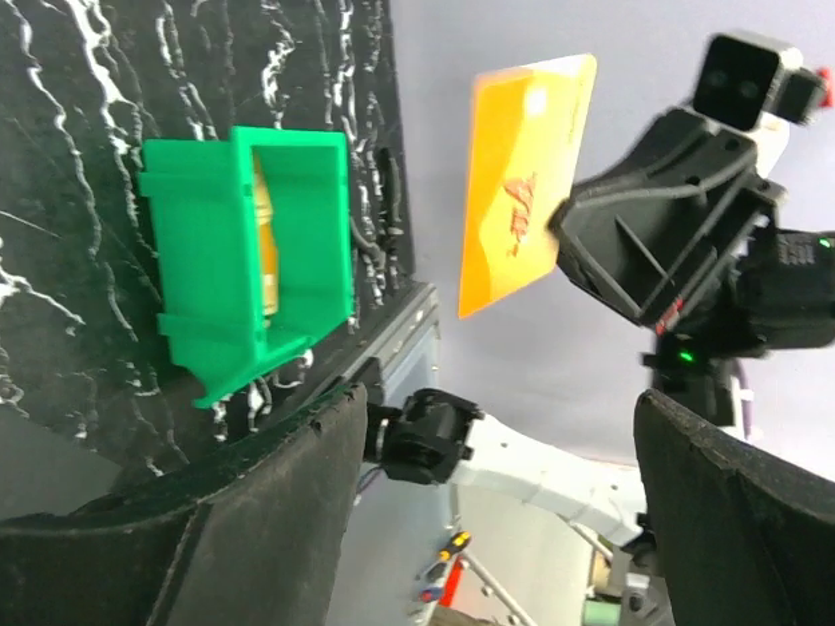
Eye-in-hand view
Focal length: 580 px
Operator check: the green bin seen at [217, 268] left or right of TCP? Answer in JSON.
=> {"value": "left"}
What's the straight-line gap from fingertip to the orange-yellow credit card? (Unit: cm) Answer in JSON.
=> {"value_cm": 8.1}
What is the forward (approach-axis) distance from the jaw tips to the green bin? (Unit: cm) Answer in JSON.
=> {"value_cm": 17.2}
